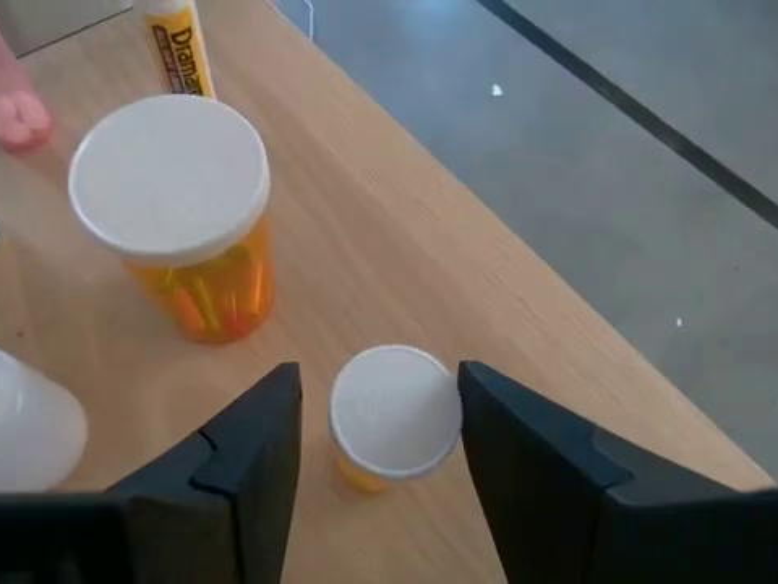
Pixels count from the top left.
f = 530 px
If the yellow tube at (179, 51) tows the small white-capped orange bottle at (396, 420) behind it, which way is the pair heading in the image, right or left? Left.
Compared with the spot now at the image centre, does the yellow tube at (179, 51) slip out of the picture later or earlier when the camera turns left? Later.
